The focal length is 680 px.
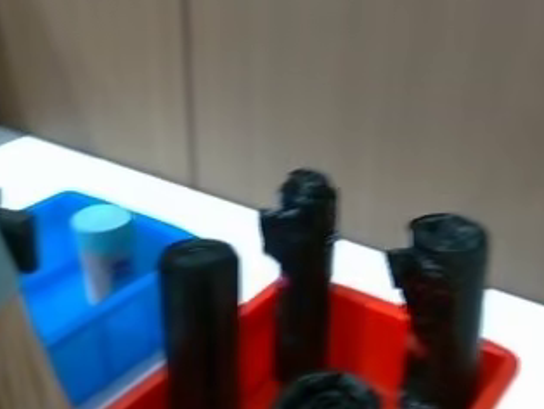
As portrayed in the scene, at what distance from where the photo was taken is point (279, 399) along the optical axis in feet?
0.841

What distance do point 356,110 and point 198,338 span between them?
0.348 meters

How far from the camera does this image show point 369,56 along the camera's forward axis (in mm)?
615

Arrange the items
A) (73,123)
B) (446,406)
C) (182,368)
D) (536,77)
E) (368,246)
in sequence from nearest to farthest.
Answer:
(182,368) → (446,406) → (536,77) → (368,246) → (73,123)

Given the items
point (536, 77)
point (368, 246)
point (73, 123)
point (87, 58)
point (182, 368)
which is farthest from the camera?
point (73, 123)

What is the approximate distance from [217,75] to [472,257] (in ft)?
1.393

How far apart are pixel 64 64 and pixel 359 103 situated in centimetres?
40.5

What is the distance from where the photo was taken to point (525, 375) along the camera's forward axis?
523 mm

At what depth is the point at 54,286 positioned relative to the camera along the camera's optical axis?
0.606 m

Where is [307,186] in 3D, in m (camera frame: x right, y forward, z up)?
(0.022, 0.439, 0.011)

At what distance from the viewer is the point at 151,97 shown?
2.577 ft

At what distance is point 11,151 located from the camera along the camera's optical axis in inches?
35.12

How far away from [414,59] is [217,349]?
0.342 metres

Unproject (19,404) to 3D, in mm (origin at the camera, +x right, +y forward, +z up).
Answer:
(-72, 189, -57)

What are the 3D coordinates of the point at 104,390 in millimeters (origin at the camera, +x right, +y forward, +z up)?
(-122, 486, -136)

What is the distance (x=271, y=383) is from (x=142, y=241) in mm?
167

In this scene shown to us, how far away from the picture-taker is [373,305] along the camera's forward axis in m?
0.478

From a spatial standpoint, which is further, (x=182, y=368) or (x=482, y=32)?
(x=482, y=32)

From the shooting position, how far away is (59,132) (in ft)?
2.969

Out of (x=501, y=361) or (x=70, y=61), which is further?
(x=70, y=61)

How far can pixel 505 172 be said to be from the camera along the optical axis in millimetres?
584

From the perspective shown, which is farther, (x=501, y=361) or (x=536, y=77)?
(x=536, y=77)

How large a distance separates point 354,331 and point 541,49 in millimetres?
258
